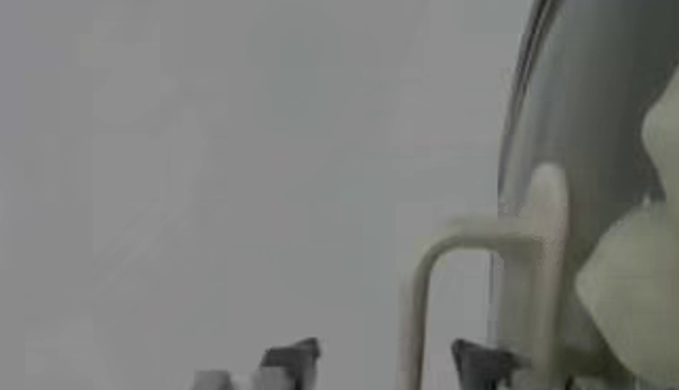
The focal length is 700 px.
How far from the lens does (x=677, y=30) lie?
257 millimetres

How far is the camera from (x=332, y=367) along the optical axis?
530mm

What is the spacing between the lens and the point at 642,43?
26.3cm

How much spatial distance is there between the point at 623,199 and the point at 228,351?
32.9cm

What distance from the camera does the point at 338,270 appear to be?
0.52 meters

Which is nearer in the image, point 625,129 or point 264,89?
point 625,129

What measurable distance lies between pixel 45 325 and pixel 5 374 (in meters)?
0.05

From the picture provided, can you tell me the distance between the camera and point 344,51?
0.50 m

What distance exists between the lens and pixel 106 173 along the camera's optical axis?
511mm

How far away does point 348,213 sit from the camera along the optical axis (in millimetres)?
515

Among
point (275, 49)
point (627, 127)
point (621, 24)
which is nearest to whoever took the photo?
point (621, 24)

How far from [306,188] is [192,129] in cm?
9.3

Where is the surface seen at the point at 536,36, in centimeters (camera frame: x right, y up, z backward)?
(8.0, 6.4, -27.7)

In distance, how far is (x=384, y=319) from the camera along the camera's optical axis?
525mm

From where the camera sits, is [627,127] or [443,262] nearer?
[627,127]

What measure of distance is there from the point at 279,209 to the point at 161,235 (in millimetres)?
89

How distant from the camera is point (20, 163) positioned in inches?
20.06

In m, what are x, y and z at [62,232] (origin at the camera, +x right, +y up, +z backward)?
(-0.203, -0.028, -0.515)

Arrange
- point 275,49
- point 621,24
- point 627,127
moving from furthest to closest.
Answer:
point 275,49 → point 627,127 → point 621,24

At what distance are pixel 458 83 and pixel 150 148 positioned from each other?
9.03 inches

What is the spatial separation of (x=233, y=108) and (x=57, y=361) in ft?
0.75

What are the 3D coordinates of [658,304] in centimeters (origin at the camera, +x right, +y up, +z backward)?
(12.0, -4.1, -25.6)

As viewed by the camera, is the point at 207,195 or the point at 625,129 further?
the point at 207,195
